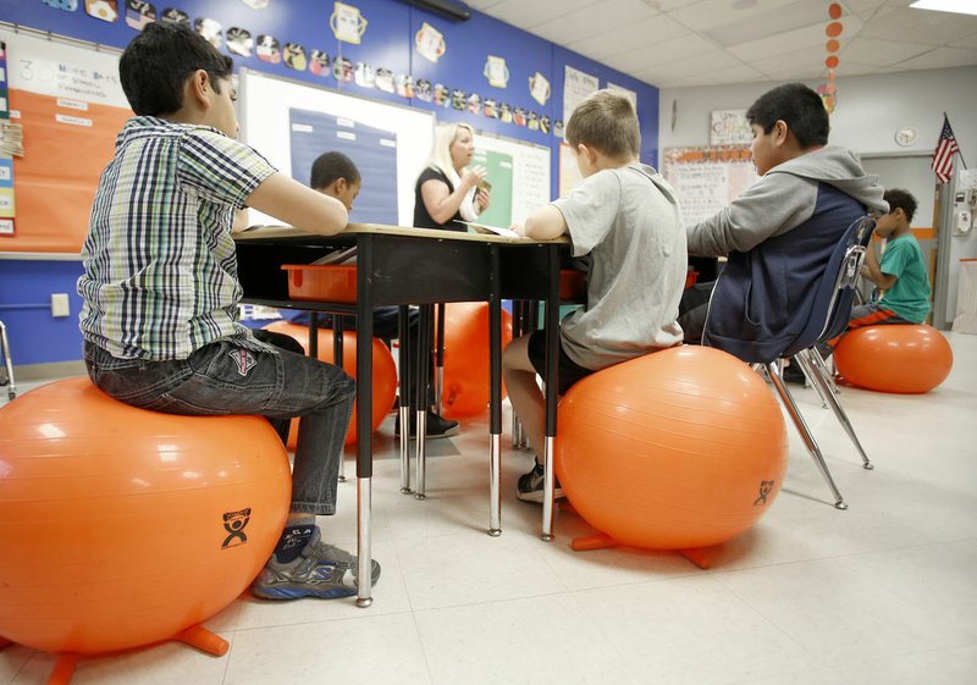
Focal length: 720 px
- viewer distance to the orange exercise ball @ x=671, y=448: 1.51 meters.
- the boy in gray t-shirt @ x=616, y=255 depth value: 1.71 meters.
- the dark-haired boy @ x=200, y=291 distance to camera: 1.32 meters.
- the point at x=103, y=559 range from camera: 1.14 meters.
